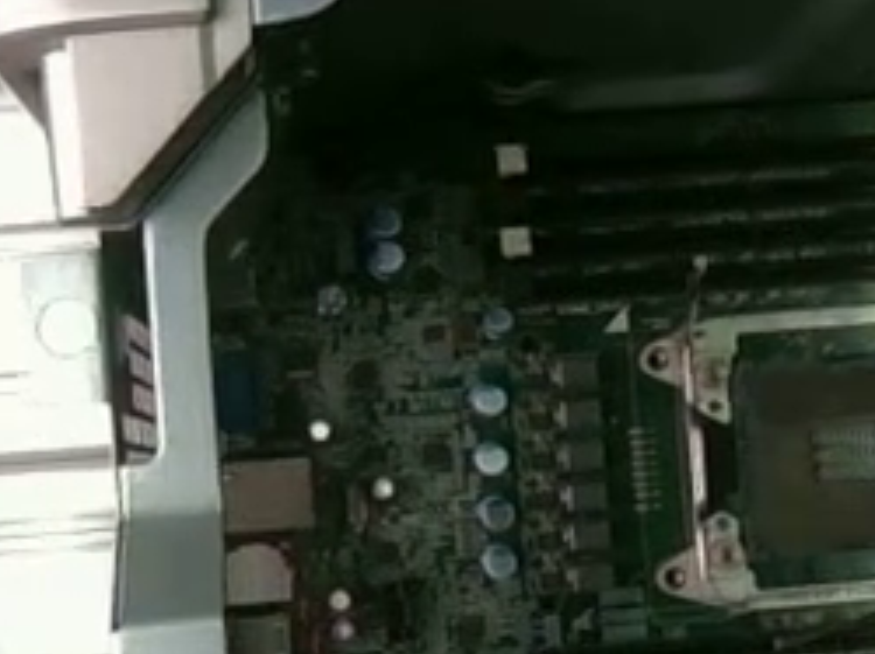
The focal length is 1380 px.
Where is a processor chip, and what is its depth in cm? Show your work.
Position in the image: (852, 442)
Edges: (842, 360), (858, 552)
Apparent size = √((858 - 842)² + (552 - 360)²) = 193 px
Actual size ≈ 4.9 cm
Depth = focal length · actual size / apparent size = 1380 · 4.9 / 193 = 35.0 cm
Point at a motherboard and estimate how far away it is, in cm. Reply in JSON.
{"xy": [806, 540], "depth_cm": 35.3}
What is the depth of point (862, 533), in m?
0.353
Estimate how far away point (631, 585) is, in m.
0.354
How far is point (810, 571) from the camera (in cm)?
35.4
